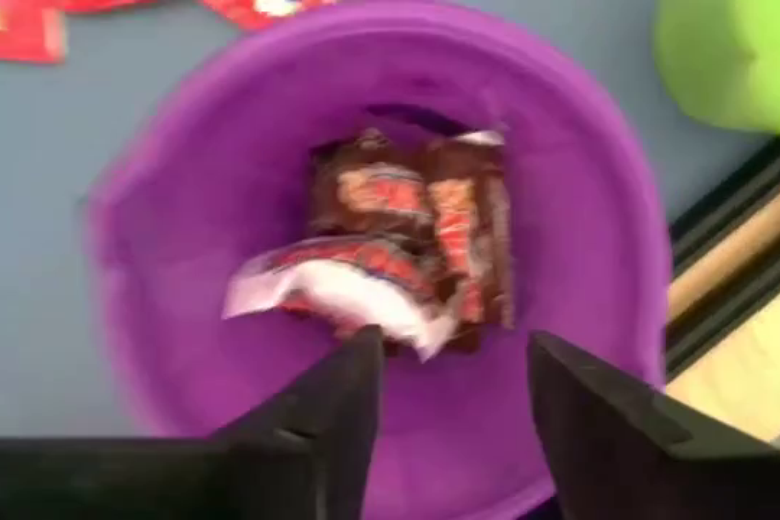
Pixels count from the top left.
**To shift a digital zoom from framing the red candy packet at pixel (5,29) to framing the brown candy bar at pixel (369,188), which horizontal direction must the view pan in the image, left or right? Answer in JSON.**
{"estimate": "right"}

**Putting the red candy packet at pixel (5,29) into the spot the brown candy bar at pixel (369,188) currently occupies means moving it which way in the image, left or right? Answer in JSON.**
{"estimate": "right"}

